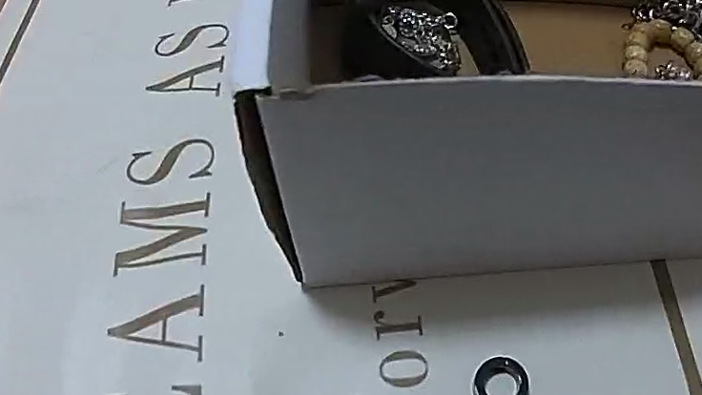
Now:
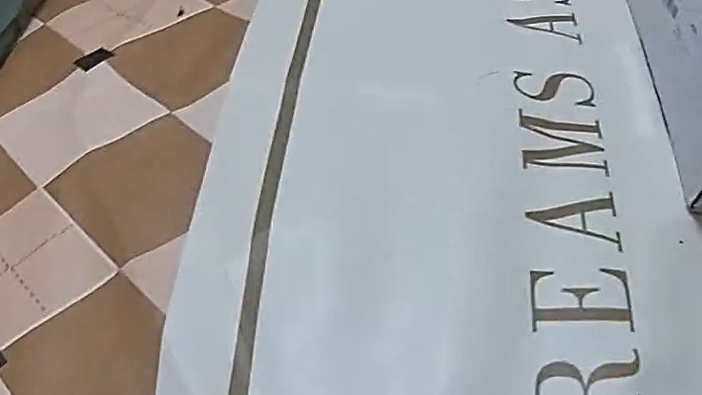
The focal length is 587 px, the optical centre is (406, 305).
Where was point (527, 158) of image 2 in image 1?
[120, 262]
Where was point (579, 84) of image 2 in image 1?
[200, 150]
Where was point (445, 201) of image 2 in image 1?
[39, 329]
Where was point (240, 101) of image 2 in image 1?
out of view
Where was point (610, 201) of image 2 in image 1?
[200, 298]
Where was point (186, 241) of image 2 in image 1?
out of view
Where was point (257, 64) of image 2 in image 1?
out of view
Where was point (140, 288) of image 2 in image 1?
out of view
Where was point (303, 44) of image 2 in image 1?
out of view
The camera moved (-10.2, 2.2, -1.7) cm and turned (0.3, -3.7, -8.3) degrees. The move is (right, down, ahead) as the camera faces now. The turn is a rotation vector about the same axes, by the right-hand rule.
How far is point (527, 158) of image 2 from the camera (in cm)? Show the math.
In image 1: (120, 262)
Lens distortion: too large to triangulate
Depth ≈ 16.9 cm
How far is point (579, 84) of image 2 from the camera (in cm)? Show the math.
In image 1: (200, 150)
Lens distortion: too large to triangulate
Depth ≈ 18.5 cm
